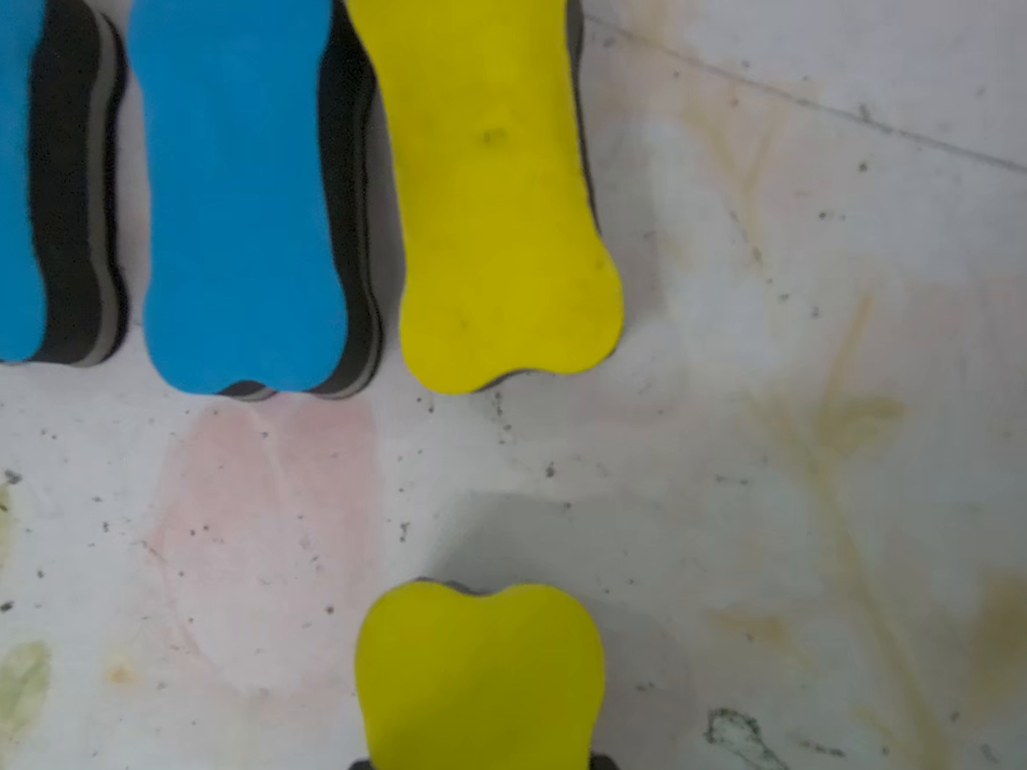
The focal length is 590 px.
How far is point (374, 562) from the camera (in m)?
0.12
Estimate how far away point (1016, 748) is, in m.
0.10
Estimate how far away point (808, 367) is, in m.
0.10
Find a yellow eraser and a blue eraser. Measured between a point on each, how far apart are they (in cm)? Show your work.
Yellow eraser: pixel (457, 10), depth ≈ 9.2 cm
Blue eraser: pixel (247, 57), depth ≈ 10.0 cm
Difference in the image plane ≈ 3.6 cm
Depth difference = 10.0 − 9.2 = 0.8 cm
Distance = √(difference in the image plane² + depth difference²) = √(3.6² + 0.8²) = 3.7 cm
